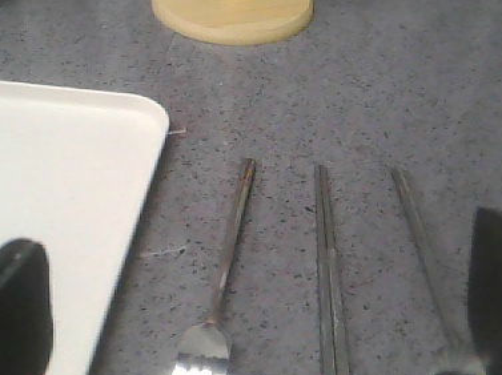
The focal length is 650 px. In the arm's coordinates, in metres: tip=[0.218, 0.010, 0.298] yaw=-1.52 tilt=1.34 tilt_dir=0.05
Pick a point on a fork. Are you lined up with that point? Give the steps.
Fork: at (209, 318)
Spot straight below the gripper: below the image
Gap right in the image ≈ -0.026 m
Gap up in the image ≈ 0.137 m
Image right, in the arm's axes = (cos(yaw), sin(yaw)) = (cos(-1.52), sin(-1.52)) = (0.051, -0.999)
Image up, in the arm's axes = (-sin(yaw), cos(yaw)) = (0.999, 0.051)
Move = gap right × image right + gap up × image up = -0.026 × (0.051, -0.999) + 0.137 × (0.999, 0.051) = (0.136, 0.033) m
Goal = tip + move = (0.218, 0.010) + (0.136, 0.033) = (0.354, 0.043) m
Distance to move = √(0.136² + 0.033²) = 0.140 m
Lined up (within 0.02 m)? 0.140 ≥ 0.02, so no
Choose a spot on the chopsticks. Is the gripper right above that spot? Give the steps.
Chopsticks: at (325, 303)
Spot straight below the gripper: below the image
Gap right in the image ≈ 0.033 m
Gap up in the image ≈ 0.146 m
Image right, in the arm's axes = (cos(yaw), sin(yaw)) = (cos(-1.52), sin(-1.52)) = (0.051, -0.999)
Image up, in the arm's axes = (-sin(yaw), cos(yaw)) = (0.999, 0.051)
Move = gap right × image right + gap up × image up = 0.033 × (0.051, -0.999) + 0.146 × (0.999, 0.051) = (0.148, -0.026) m
Goal = tip + move = (0.218, 0.010) + (0.148, -0.026) = (0.366, -0.016) m
Distance to move = √(0.148² + (-0.026)²) = 0.150 m
Lined up (within 0.02 m)? 0.150 ≥ 0.02, so no
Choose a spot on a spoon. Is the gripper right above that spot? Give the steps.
Spoon: at (436, 309)
Spot straight below the gripper: below the image
Gap right in the image ≈ 0.091 m
Gap up in the image ≈ 0.149 m
Image right, in the arm's axes = (cos(yaw), sin(yaw)) = (cos(-1.52), sin(-1.52)) = (0.051, -0.999)
Image up, in the arm's axes = (-sin(yaw), cos(yaw)) = (0.999, 0.051)
Move = gap right × image right + gap up × image up = 0.091 × (0.051, -0.999) + 0.149 × (0.999, 0.051) = (0.153, -0.083) m
Goal = tip + move = (0.218, 0.010) + (0.153, -0.083) = (0.371, -0.073) m
Distance to move = √(0.153² + (-0.083)²) = 0.174 m
Lined up (within 0.02 m)? 0.174 ≥ 0.02, so no
